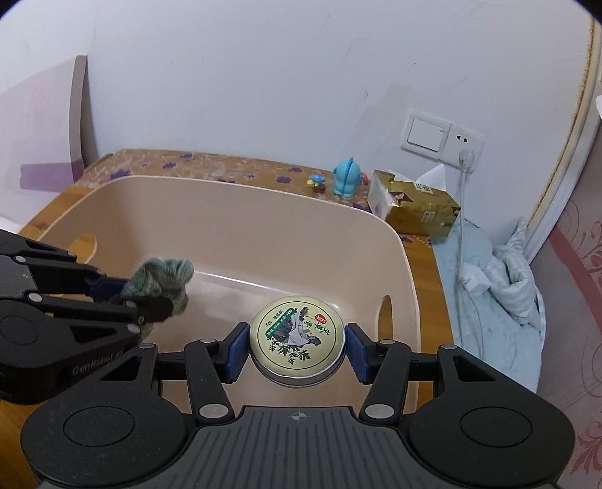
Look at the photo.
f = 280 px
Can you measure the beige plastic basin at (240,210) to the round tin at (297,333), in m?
0.164 metres

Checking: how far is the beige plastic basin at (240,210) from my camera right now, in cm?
26.1 centimetres

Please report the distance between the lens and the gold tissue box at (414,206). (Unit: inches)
15.5 inches

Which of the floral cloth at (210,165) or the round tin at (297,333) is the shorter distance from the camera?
The round tin

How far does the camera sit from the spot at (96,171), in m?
0.496 metres

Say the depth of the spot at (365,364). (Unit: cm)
9.6 centimetres

